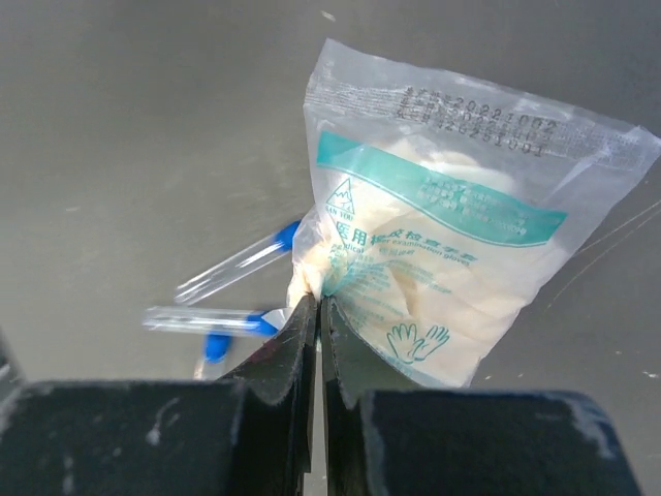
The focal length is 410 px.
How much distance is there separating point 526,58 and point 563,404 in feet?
0.63

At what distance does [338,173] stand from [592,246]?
14.2 cm

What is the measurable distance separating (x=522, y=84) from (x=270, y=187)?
0.13 m

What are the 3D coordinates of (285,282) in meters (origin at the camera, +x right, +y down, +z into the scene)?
(-0.025, 0.017, 0.227)

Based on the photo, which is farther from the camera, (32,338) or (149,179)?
(32,338)

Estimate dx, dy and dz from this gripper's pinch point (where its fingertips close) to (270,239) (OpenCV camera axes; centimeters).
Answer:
(-2.9, -2.7, 7.4)

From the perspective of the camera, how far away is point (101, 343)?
0.26 meters

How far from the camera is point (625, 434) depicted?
0.684 feet

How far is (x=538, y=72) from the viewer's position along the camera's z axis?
0.593 ft

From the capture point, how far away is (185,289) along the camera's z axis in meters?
0.24

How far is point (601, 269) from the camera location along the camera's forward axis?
19.4 cm

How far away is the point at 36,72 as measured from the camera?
0.754ft

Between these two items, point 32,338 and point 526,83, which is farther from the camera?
point 32,338

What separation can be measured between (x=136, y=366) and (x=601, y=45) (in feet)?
1.00

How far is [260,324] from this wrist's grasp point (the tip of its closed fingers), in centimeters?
8.8

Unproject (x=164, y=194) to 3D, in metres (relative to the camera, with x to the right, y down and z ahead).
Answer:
(-0.095, -0.032, 0.231)

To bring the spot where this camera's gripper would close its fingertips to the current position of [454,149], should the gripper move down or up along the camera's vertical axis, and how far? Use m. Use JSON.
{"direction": "up", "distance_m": 0.050}

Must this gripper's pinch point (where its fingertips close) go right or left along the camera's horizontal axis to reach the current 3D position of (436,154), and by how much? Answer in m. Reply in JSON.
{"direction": "right", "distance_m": 0.035}

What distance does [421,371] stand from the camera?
0.497ft

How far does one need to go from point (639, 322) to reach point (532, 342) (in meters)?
0.05

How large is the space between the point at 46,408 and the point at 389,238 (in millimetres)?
108

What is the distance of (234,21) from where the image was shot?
202 millimetres

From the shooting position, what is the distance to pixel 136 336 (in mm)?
256

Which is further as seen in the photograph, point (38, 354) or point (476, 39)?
point (38, 354)

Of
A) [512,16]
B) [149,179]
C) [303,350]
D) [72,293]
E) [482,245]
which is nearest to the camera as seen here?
[303,350]

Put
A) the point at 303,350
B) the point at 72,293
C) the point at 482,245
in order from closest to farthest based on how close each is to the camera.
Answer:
the point at 303,350 < the point at 482,245 < the point at 72,293

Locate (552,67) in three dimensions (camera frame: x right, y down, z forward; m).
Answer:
(0.099, -0.082, 0.180)
